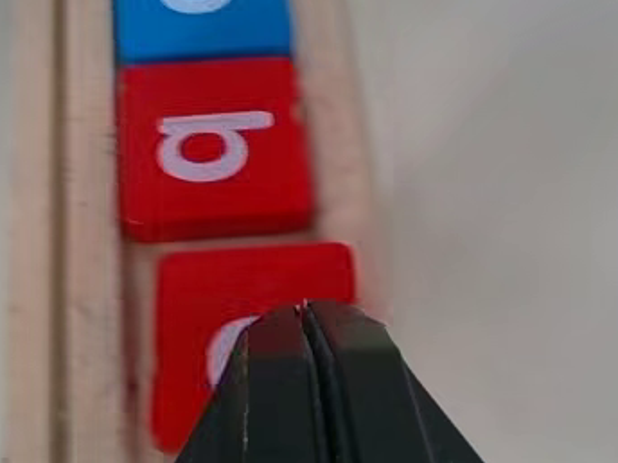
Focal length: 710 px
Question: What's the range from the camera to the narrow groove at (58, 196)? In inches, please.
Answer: 4.7 in

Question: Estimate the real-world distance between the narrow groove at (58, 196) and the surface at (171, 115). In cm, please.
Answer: 2.4 cm

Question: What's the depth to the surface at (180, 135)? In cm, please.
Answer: 12.2 cm

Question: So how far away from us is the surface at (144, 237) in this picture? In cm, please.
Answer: 11.5 cm

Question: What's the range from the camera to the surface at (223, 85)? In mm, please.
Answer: 127 mm

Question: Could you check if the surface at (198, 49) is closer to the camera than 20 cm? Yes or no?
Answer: yes

